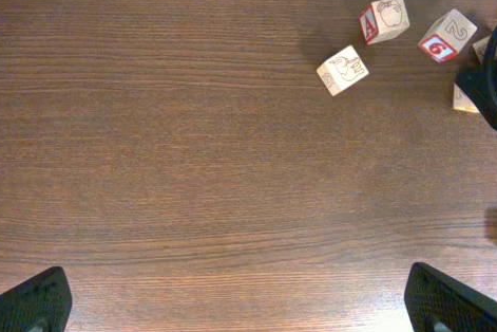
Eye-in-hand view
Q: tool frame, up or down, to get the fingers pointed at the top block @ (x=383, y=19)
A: Up.
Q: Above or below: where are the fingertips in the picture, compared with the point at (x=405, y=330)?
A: Above.
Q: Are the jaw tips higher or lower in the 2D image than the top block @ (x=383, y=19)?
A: Lower.
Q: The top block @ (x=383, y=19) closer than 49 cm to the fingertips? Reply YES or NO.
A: YES.
